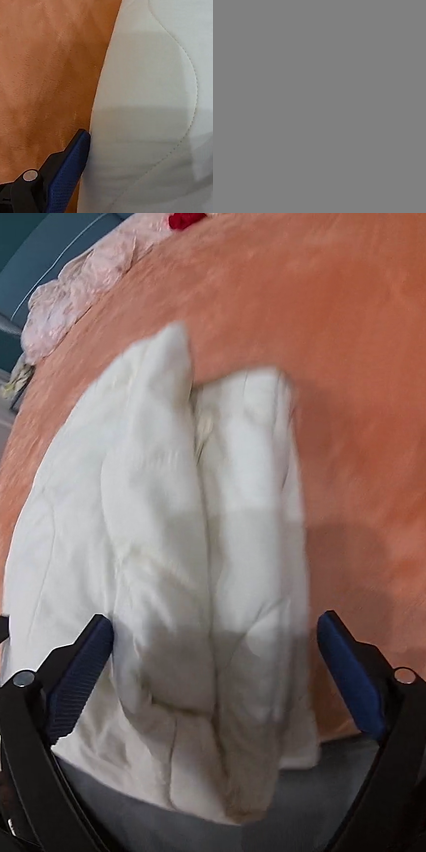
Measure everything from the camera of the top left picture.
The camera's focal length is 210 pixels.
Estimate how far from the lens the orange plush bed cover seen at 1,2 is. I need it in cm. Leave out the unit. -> 13.7
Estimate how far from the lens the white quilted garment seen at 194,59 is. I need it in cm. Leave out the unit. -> 10.9
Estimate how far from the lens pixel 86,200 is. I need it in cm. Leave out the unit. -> 11.3
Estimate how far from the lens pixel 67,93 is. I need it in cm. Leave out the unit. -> 15.2
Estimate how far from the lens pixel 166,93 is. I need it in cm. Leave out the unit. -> 10.7
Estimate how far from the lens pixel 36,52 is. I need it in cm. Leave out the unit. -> 14.6
